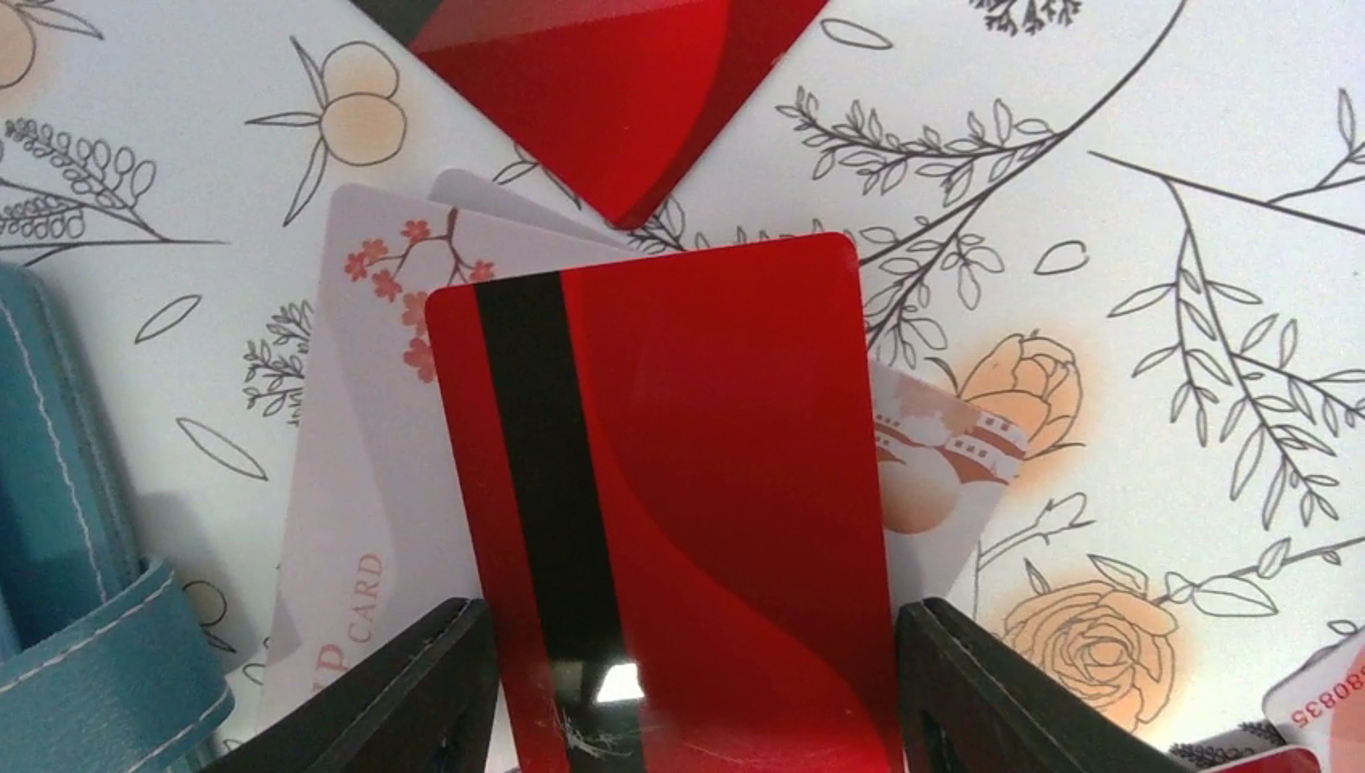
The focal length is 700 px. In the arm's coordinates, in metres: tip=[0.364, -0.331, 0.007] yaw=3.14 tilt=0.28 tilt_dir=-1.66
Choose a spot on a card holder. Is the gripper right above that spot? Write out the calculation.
Card holder: at (116, 696)
Where the gripper would land: (698, 636)
Error right in the image ≈ -0.072 m
Error up in the image ≈ 0.000 m
Image right, in the arm's axes = (cos(yaw), sin(yaw)) = (cos(3.14), sin(3.14)) = (-1.000, 0.002)
Image up, in the arm's axes = (-sin(yaw), cos(yaw)) = (-0.002, -1.000)
Move = error right * image right + error up * image up = -0.072 * (-1.000, 0.002) + 0.000 * (-0.002, -1.000) = (0.072, 0.000) m
Target = tip + move = (0.364, -0.331) + (0.072, 0.000) = (0.436, -0.331) m
Distance to move = sqrt(0.072^2 + 0.000^2) = 0.072 m
Lined up (within 0.02 m)? 0.072 >= 0.02, so no
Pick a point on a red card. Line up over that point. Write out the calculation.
Red card: at (651, 379)
Where the gripper would land: (698, 636)
Error right in the image ≈ -0.006 m
Error up in the image ≈ 0.036 m
Image right, in the arm's axes = (cos(yaw), sin(yaw)) = (cos(3.14), sin(3.14)) = (-1.000, 0.002)
Image up, in the arm's axes = (-sin(yaw), cos(yaw)) = (-0.002, -1.000)
Move = error right * image right + error up * image up = -0.006 * (-1.000, 0.002) + 0.036 * (-0.002, -1.000) = (0.006, -0.036) m
Target = tip + move = (0.364, -0.331) + (0.006, -0.036) = (0.370, -0.367) m
Distance to move = sqrt(0.006^2 + (-0.036)^2) = 0.036 m
Lined up already (within 0.02 m)? 0.036 >= 0.02, so no
